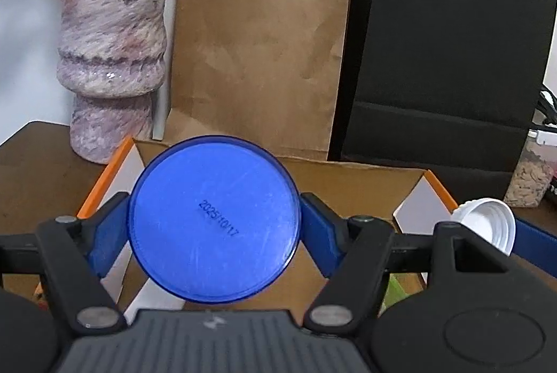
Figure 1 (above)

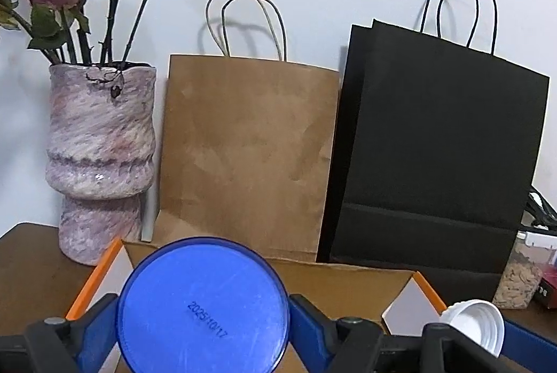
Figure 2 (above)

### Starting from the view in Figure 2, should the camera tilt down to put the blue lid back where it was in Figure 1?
yes

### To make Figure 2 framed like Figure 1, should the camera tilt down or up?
down

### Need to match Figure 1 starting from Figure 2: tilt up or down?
down

